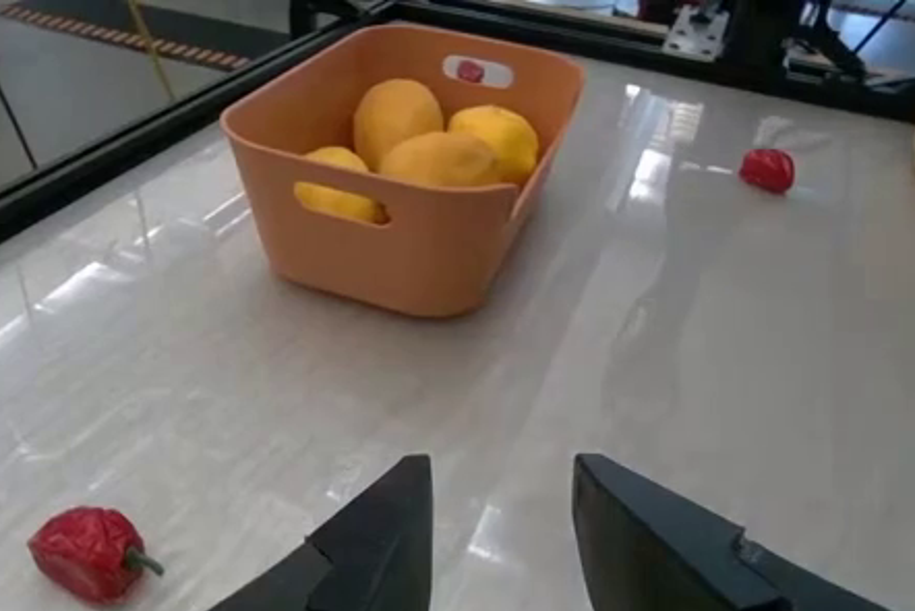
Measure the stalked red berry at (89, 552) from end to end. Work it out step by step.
Physical size ≈ 3.6 cm
Edge pixels: (61, 513), (123, 598)
Size in pixels = √((123 − 61)² + (598 − 513)²) = 105 px
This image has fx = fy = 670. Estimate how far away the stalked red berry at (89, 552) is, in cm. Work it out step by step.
Distance from the camera = focal length × physical size / size in pixels = 670 × 3.6 / 105 = 23.0 cm
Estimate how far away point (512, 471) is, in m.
0.28
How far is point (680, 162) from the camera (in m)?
0.51
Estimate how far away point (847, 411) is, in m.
0.32
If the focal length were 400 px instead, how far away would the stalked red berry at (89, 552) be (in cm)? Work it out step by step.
Distance from the camera = focal length × physical size / size in pixels = 400 × 3.6 / 105 = 13.7 cm
